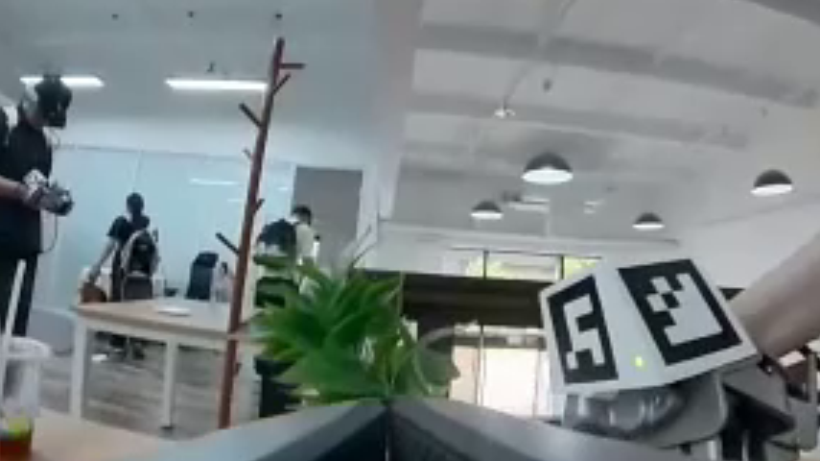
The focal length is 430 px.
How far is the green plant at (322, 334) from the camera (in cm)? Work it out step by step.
Real size ≈ 16.5 cm
Edge pixels: (251, 334), (415, 334)
Size in pixels = 415 - 251 = 164 px
Depth = focal length * real size / size in pixels = 430 * 16.5 / 164 = 43.3 cm
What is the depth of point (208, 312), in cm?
206.8
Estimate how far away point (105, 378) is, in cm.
340.9
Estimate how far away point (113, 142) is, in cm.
577.6
